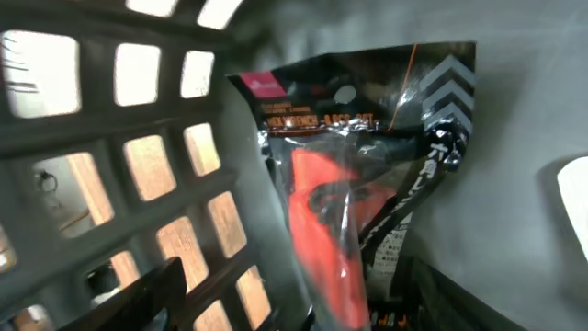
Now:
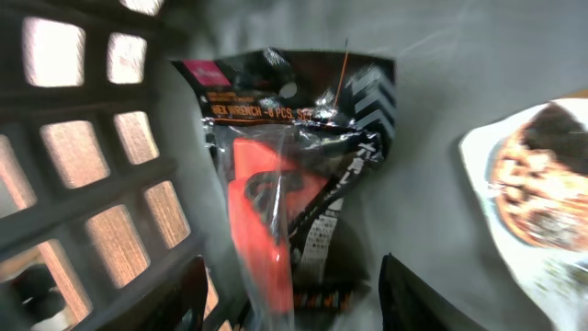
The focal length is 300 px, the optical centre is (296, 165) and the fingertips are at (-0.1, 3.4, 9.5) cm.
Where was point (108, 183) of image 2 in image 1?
[175, 195]
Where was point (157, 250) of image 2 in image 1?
[215, 260]
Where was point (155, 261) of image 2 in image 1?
[213, 271]
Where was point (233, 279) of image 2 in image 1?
[291, 290]
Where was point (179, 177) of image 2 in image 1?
[238, 189]
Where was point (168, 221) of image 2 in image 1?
[227, 232]
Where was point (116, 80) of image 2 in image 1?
[185, 95]
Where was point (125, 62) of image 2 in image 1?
[195, 78]
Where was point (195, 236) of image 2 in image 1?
[250, 247]
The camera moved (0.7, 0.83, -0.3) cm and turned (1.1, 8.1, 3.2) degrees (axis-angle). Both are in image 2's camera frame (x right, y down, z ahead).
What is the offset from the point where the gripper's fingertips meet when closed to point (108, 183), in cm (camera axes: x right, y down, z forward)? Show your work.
Same point in image 1: (175, 195)
Lens distortion: small
With the camera's turn undone = (175, 195) rotated by (-1.1, -8.1, -3.2) degrees = (124, 212)
Disparity in y = 212 − 183 = 29 px
Pixels from centre = 212 − 165 = 47 px
Depth = (focal length × move down − pixels from centre × move ahead) ÷ disparity = (300 × 0.83 − 47 × (-0.3)) ÷ 29 = (249 − (-14.1)) ÷ 29 = 263.1 ÷ 29 = 9.1 cm
Right of the camera = (x − centre x) × depth ÷ focal length = (108 − 296) × 9.1 ÷ 300 = -5.7 cm
Down from the camera = (y − centre y) × depth ÷ focal length = (183 − 165) × 9.1 ÷ 300 = 0.5 cm
From the fingertips = (right, down, depth) − fingertips = (-5.7, 0.5, 9.1) − (-0.1, 3.4, 9.5) = (-5.6, -2.9, -0.4) cm
Between the fingers? no
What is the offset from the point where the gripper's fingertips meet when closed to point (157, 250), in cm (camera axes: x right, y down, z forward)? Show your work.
Same point in image 1: (215, 260)
Lens distortion: small
With the camera's turn undone = (215, 260) rotated by (-1.1, -8.1, -3.2) degrees = (173, 277)
Disparity in y = 277 − 250 = 27 px
Pixels from centre = 277 − 165 = 112 px
Depth = (focal length × move down − pixels from centre × move ahead) ÷ disparity = (300 × 0.83 − 112 × (-0.3)) ÷ 27 = (249 − (-33.6)) ÷ 27 = 282.6 ÷ 27 = 10.5 cm
Right of the camera = (x − centre x) × depth ÷ focal length = (157 − 296) × 10.5 ÷ 300 = -4.9 cm
Down from the camera = (y − centre y) × depth ÷ focal length = (250 − 165) × 10.5 ÷ 300 = 3.0 cm
From the fingertips = (right, down, depth) − fingertips = (-4.9, 3.0, 10.5) − (-0.1, 3.4, 9.5) = (-4.8, -0.4, 1.0) cm
Between the fingers? maybe
